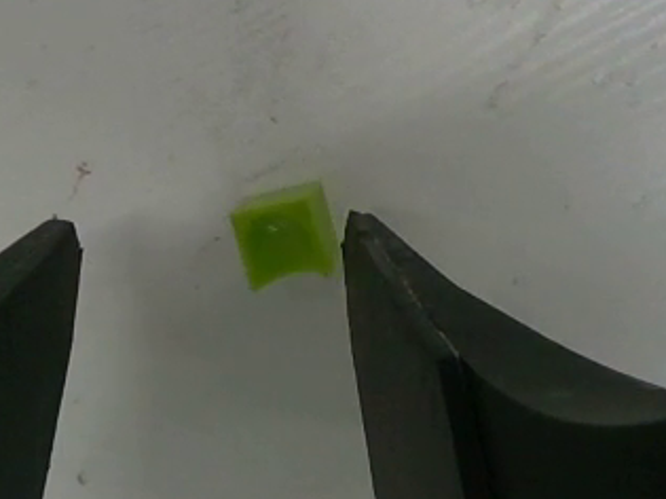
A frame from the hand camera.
1. I'd like to know the width of the lime cube at (286, 235).
about 2.0cm
